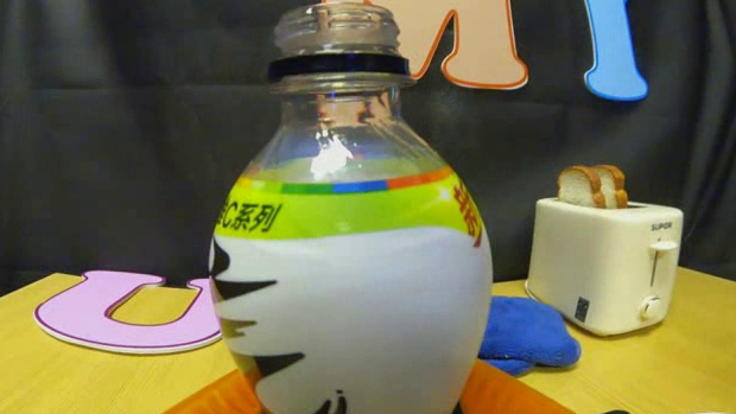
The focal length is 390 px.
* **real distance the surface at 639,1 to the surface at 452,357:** 927 millimeters
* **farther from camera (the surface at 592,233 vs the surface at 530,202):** the surface at 530,202
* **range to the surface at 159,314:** 406 millimeters
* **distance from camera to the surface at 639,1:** 559 millimeters
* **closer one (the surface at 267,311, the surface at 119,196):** the surface at 267,311
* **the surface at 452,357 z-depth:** 82 millimeters
